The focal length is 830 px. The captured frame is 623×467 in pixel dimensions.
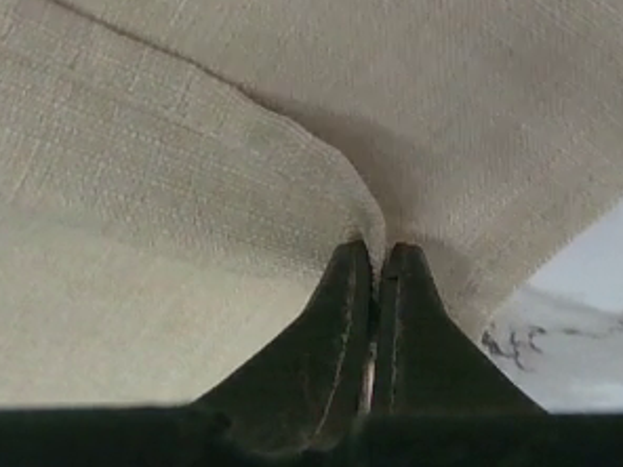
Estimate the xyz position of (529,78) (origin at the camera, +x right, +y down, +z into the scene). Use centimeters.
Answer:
(3.8, -2.7, 13.8)

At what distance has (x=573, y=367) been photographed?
7.88 inches

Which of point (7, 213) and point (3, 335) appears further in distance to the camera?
point (3, 335)

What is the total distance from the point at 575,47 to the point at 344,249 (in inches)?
2.07

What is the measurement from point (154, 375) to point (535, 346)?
3.47 inches

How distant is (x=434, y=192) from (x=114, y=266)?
0.215 feet

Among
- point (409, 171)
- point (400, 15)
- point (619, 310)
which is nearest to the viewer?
point (400, 15)

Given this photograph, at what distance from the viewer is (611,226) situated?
164 mm

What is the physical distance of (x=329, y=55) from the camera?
0.14 meters

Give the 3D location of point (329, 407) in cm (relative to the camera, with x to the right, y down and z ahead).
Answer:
(0.2, 1.7, 8.2)

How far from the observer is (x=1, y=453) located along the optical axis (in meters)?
0.04

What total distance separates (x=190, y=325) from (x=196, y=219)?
3.5 cm

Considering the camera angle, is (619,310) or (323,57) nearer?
(323,57)

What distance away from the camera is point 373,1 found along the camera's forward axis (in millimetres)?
129

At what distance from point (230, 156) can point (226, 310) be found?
0.146 ft

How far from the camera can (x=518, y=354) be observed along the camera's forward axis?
19.6 cm

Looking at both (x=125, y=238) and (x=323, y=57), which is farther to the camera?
(x=125, y=238)

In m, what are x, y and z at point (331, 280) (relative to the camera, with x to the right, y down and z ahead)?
(0.003, 0.007, 0.126)

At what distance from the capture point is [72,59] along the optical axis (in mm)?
136

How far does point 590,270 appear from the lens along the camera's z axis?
17.4cm

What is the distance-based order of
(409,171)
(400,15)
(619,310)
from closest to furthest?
1. (400,15)
2. (409,171)
3. (619,310)

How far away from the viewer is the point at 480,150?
0.15m

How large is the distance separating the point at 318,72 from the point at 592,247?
0.236 feet
